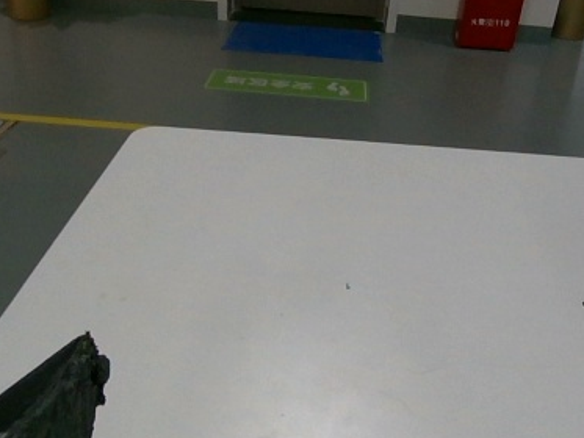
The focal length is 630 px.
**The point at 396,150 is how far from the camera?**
I'd estimate 72.2 centimeters.

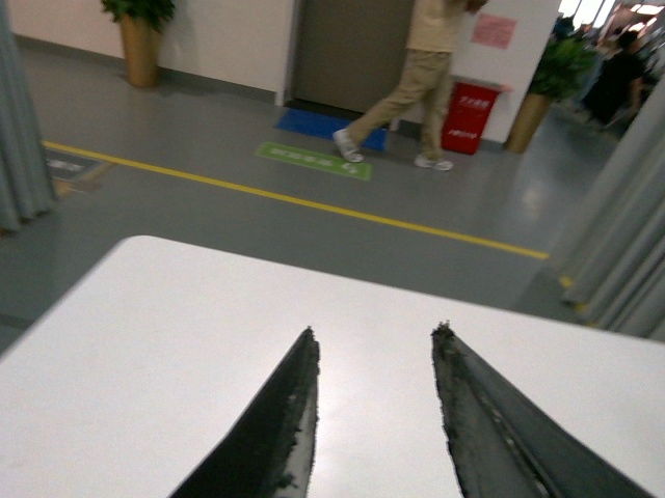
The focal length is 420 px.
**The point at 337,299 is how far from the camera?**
I'd estimate 54.3 centimeters.

